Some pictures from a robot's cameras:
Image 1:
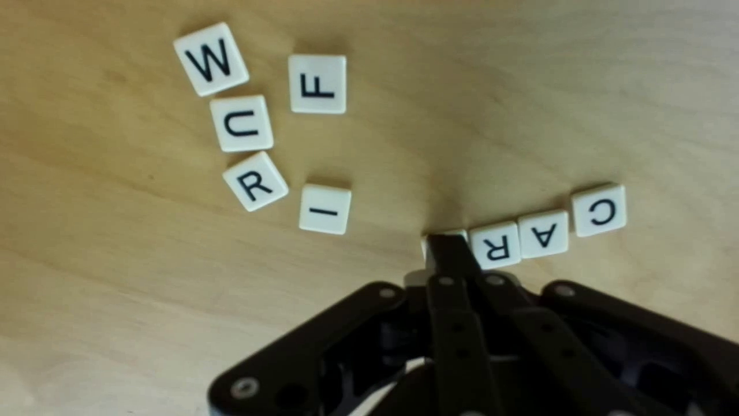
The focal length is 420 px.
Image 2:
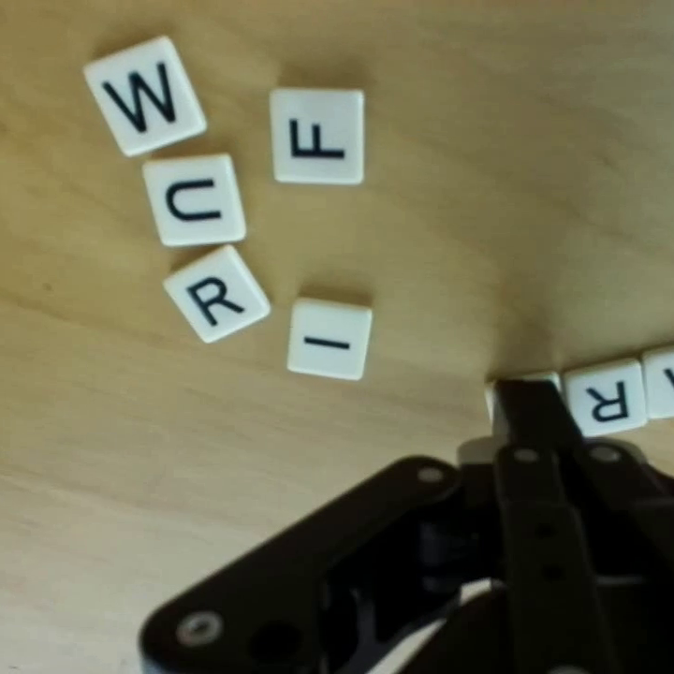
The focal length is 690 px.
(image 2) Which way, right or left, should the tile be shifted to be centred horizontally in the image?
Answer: right
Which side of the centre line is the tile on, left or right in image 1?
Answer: left
